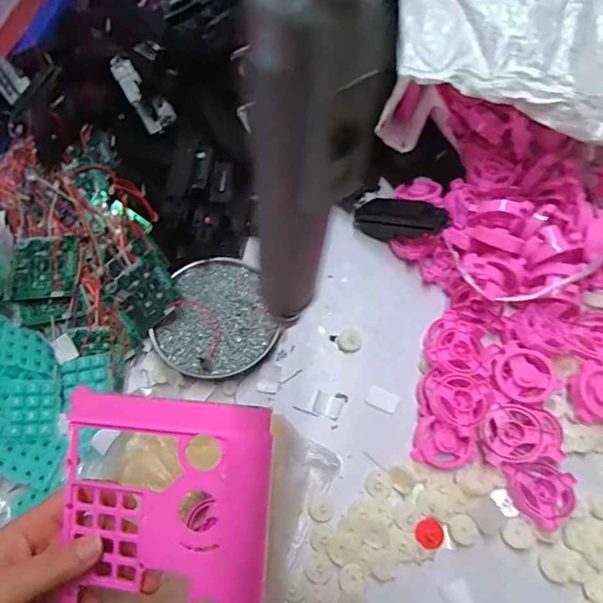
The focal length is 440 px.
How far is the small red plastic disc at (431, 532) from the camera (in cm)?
37.1
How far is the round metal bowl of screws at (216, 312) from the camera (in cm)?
46.0
